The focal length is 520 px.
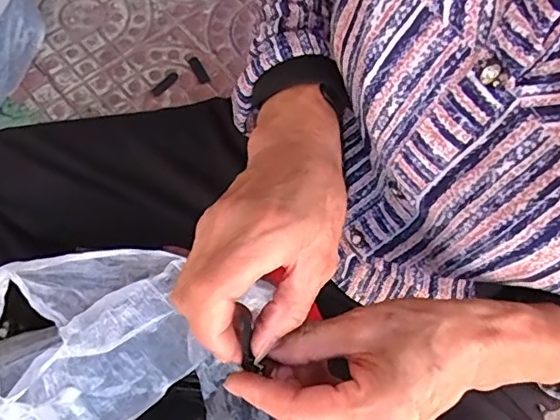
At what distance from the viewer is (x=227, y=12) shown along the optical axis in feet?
3.355

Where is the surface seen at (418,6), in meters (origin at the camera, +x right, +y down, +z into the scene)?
(0.059, -0.087, 0.224)

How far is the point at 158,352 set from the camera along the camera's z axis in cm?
43.5

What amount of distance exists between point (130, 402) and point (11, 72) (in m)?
0.687

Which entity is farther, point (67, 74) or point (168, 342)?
point (67, 74)

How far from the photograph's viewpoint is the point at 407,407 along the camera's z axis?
22.5 cm

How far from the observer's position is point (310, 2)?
0.334m

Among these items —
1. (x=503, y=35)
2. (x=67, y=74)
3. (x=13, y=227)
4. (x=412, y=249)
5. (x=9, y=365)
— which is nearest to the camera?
(x=503, y=35)

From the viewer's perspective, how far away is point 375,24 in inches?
9.36

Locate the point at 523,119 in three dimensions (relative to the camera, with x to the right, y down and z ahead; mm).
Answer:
(100, -37, 215)

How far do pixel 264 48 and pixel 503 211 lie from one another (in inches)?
6.88

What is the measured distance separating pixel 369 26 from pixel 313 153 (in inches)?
2.66

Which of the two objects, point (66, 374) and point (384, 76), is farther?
point (66, 374)

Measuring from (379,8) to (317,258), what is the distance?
0.391 ft

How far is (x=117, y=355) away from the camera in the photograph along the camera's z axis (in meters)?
0.429

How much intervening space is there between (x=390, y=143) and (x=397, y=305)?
0.083 meters

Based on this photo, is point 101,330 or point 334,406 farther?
point 101,330

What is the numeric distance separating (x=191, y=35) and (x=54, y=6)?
272mm

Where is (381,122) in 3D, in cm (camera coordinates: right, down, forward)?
(5.2, -4.5, 26.7)

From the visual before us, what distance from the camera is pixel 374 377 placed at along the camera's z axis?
0.230m

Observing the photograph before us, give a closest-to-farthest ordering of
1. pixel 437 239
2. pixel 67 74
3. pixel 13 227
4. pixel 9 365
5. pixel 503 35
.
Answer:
pixel 503 35, pixel 437 239, pixel 9 365, pixel 13 227, pixel 67 74

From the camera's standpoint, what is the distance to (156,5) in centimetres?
101.5

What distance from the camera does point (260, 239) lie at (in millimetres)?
223
